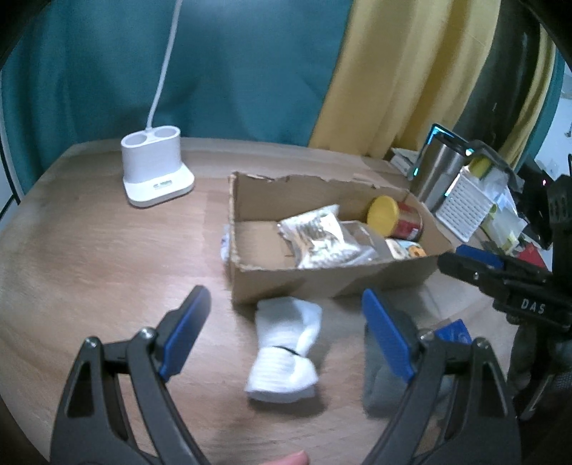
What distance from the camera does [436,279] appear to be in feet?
0.869

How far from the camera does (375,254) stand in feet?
0.661

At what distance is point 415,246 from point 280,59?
39.3 cm

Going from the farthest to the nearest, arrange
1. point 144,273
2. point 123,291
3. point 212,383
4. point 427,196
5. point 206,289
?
point 427,196 > point 144,273 > point 123,291 > point 212,383 > point 206,289

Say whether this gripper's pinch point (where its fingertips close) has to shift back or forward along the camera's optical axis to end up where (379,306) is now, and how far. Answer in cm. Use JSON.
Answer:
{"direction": "back", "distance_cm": 3.9}

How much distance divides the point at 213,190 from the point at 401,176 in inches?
18.09

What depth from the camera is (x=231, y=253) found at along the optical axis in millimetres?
155

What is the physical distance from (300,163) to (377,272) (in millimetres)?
297

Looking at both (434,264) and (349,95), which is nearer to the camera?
(434,264)

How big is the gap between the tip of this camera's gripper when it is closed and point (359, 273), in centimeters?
7.4

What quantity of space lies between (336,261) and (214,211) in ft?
0.537

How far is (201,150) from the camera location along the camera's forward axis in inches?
14.87

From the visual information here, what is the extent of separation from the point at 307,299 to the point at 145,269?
0.165m

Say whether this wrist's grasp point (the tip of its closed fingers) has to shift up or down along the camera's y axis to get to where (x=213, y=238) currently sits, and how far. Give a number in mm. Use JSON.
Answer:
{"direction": "up", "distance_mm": 28}

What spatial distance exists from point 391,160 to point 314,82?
327mm

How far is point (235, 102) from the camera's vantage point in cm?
37.1

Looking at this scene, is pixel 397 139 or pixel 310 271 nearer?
pixel 310 271

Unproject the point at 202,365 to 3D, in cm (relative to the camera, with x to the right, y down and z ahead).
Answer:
(-6.7, 10.6, 14.2)

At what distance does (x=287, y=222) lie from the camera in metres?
0.237

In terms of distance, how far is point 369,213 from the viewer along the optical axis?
28.9 centimetres

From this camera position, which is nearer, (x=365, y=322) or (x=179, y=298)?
(x=179, y=298)

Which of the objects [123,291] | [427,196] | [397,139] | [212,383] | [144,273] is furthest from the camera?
[397,139]

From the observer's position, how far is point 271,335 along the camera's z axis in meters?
0.150

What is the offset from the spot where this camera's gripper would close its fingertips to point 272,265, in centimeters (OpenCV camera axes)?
(-1.4, 0.0, 9.4)

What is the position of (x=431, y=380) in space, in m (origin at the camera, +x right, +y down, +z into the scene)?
(0.046, 0.047, 0.046)

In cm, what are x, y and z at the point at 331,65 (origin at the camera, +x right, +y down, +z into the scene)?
(9.0, -33.3, 33.8)

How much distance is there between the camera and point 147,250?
203 mm
